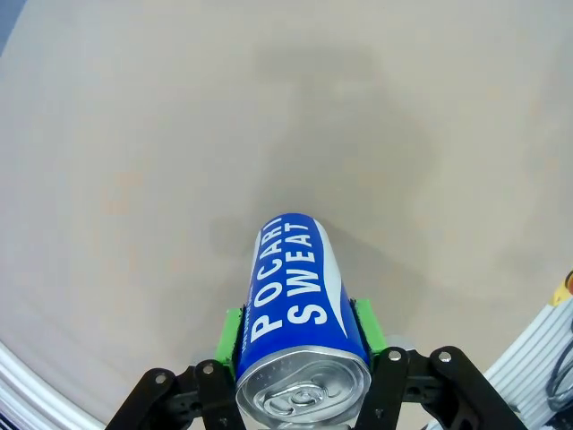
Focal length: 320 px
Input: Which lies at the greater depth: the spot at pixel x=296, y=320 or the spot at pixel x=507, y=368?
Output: The spot at pixel x=507, y=368
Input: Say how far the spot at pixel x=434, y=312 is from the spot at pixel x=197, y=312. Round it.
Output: Approx. 20 centimetres
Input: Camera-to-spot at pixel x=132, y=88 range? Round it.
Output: Approx. 20 centimetres
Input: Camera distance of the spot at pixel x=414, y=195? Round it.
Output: Approx. 22 centimetres
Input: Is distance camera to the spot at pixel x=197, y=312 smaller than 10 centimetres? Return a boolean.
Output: False
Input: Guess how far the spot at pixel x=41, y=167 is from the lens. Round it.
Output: Approx. 22 centimetres
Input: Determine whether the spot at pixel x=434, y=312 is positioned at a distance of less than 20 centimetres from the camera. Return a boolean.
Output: False
